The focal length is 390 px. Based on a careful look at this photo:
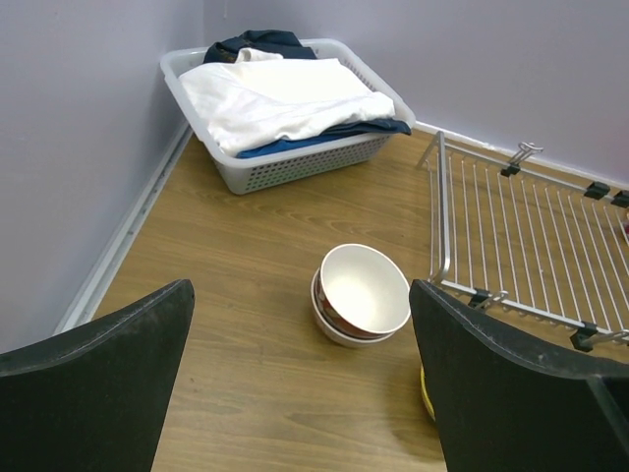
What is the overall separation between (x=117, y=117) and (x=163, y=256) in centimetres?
18.7

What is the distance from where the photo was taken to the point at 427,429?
443 mm

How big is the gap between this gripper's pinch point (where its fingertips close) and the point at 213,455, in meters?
0.319

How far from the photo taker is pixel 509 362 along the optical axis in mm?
73

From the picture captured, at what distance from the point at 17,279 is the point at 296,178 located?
1.252 feet

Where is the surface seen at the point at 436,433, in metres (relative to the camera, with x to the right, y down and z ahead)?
(0.139, 0.223, 0.442)

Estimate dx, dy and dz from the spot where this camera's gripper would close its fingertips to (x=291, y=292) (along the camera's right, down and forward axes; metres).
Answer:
(-0.027, 0.050, 0.360)

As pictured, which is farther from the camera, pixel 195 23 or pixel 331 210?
pixel 195 23

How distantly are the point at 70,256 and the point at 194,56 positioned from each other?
1.164 feet

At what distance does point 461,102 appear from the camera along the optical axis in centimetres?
78.4

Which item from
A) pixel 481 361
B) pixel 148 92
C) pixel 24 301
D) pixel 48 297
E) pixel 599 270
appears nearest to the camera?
pixel 481 361

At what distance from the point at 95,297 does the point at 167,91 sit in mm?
350

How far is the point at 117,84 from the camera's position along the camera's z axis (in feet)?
1.535

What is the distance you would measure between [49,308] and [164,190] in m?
0.215

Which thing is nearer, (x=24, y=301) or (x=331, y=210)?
(x=24, y=301)

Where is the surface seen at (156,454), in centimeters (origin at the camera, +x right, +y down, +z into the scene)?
(-15.6, 20.9, 37.1)

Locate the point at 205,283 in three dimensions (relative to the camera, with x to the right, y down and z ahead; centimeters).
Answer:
(-14.1, 5.5, 49.0)

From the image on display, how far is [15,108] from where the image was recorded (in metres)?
0.320

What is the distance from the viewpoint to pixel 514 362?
0.235ft

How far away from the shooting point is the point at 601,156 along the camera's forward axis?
0.831 meters

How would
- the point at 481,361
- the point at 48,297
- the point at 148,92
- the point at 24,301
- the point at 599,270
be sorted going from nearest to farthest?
the point at 481,361, the point at 24,301, the point at 48,297, the point at 148,92, the point at 599,270

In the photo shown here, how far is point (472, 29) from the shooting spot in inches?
26.67

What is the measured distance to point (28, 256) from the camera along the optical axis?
0.379 metres

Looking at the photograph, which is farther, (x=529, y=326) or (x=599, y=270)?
(x=599, y=270)

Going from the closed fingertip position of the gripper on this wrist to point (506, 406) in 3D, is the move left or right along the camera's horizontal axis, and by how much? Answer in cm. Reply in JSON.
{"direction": "right", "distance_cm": 4.3}

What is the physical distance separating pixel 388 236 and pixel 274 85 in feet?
0.949

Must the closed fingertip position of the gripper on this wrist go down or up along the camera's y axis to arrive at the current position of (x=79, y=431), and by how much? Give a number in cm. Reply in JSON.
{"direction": "down", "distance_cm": 2.1}
